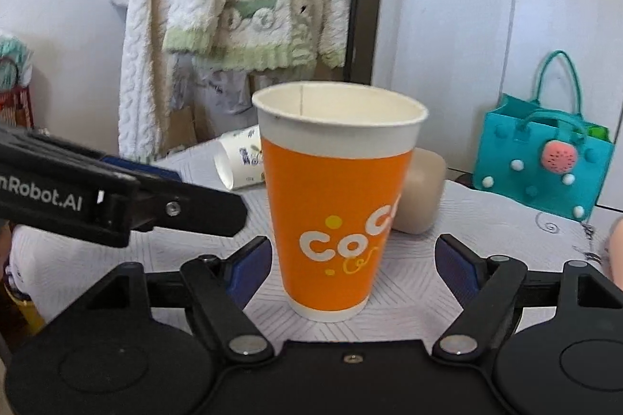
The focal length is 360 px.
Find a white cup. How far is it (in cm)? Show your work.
Pixel: (240, 157)
Edge pixels: (235, 131), (244, 187)
Size in pixels = √((244 - 235)² + (187 - 131)²) = 57 px
True size ≈ 5.7 cm
Distance from the camera = focal length × true size / size in pixels = 360 × 5.7 / 57 = 36.0 cm
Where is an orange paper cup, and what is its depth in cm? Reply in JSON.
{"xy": [338, 144], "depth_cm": 15.0}
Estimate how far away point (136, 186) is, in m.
0.087
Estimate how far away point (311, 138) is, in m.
0.150
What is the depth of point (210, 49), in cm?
69.4
